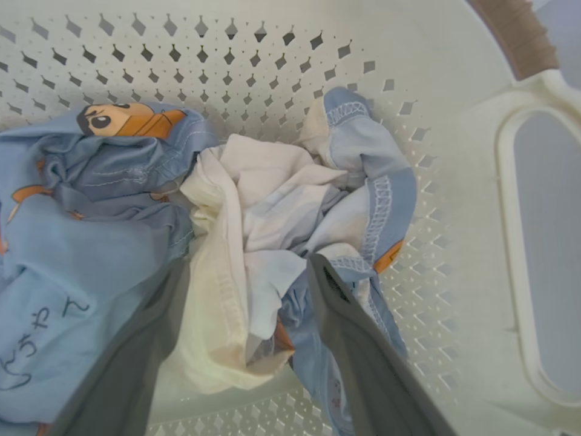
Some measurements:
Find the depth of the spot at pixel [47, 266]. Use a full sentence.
Relative to the camera, the spot at pixel [47, 266] sits at a depth of 9.6cm.

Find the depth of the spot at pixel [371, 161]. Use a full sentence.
Relative to the camera, the spot at pixel [371, 161] sits at a depth of 12.8cm.

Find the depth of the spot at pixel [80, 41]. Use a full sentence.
Relative to the camera, the spot at pixel [80, 41] sits at a depth of 10.6cm.

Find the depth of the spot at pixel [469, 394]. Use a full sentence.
Relative to the camera, the spot at pixel [469, 394] sits at a depth of 12.8cm.

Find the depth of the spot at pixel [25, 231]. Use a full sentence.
Relative to the camera, the spot at pixel [25, 231] sits at a depth of 9.4cm.

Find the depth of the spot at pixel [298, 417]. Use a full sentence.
Relative to the camera, the spot at pixel [298, 417] sits at a depth of 18.0cm.

